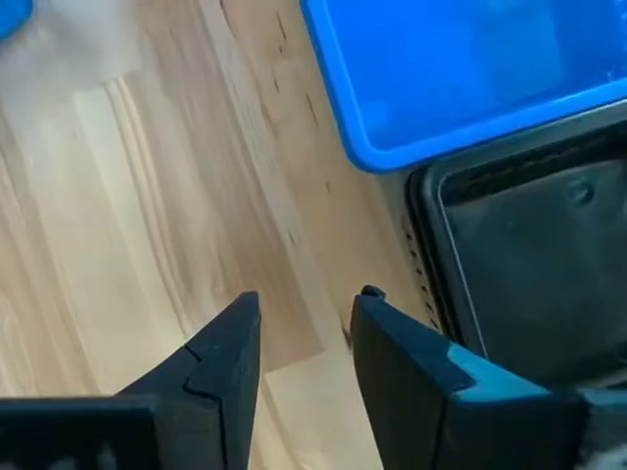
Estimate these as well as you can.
Prompt: Tell me whether the jaws would still fall short of the black basket seen at x=550, y=261 once pushed 15 centimeters along their axis.
Response: no

Prompt: For the next grasp on the black basket seen at x=550, y=261, shift left or shift right?
Response: right

